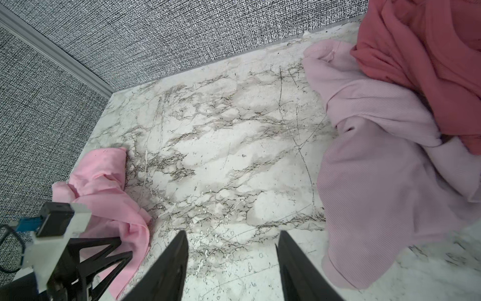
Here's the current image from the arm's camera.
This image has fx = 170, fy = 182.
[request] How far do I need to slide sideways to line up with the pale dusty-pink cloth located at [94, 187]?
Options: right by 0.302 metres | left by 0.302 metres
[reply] left by 0.302 metres
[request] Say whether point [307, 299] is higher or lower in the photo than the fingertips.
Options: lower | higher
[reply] lower
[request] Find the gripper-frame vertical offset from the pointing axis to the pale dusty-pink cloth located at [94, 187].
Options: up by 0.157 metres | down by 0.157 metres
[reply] down by 0.157 metres
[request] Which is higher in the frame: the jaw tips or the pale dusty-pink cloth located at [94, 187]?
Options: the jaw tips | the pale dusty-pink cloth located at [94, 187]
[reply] the pale dusty-pink cloth located at [94, 187]
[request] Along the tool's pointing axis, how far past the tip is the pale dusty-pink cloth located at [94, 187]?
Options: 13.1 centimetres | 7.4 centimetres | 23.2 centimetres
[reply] 23.2 centimetres
